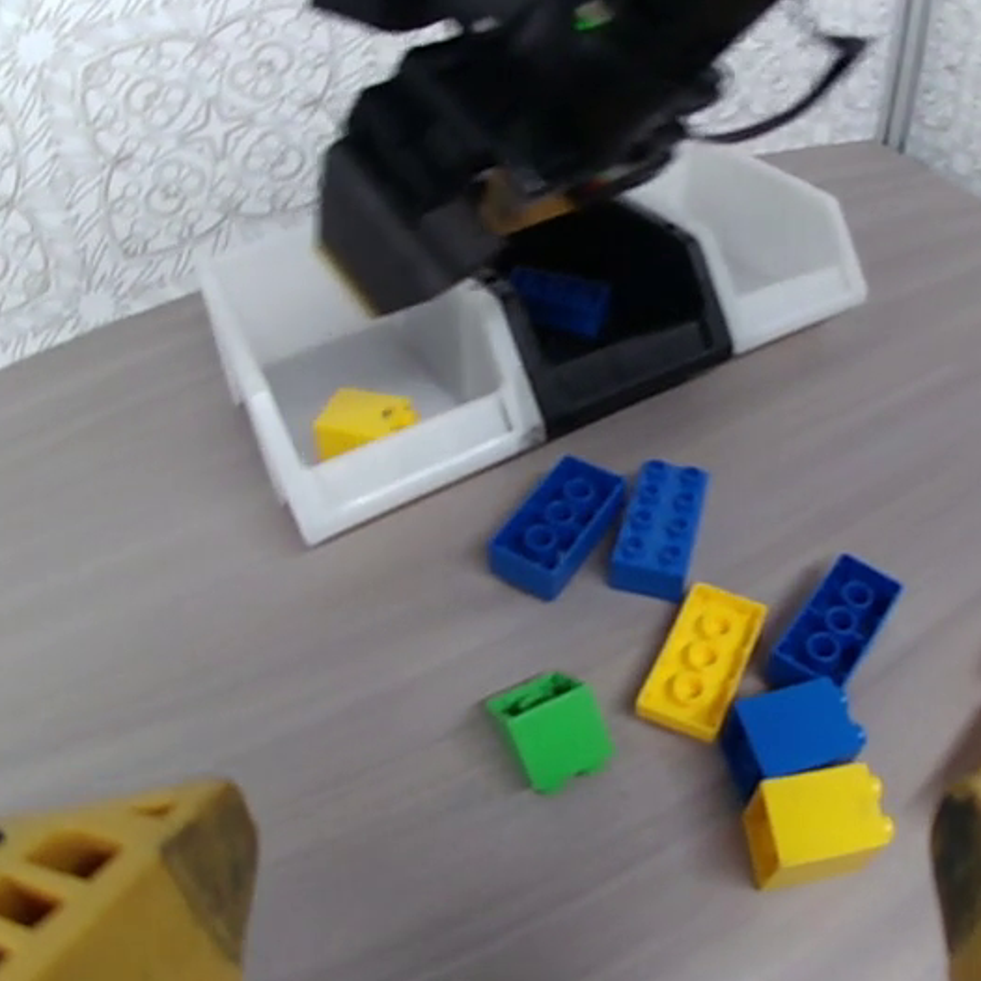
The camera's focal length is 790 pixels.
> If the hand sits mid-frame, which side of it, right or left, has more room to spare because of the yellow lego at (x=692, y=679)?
left
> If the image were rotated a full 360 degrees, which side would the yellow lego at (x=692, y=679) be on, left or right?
right
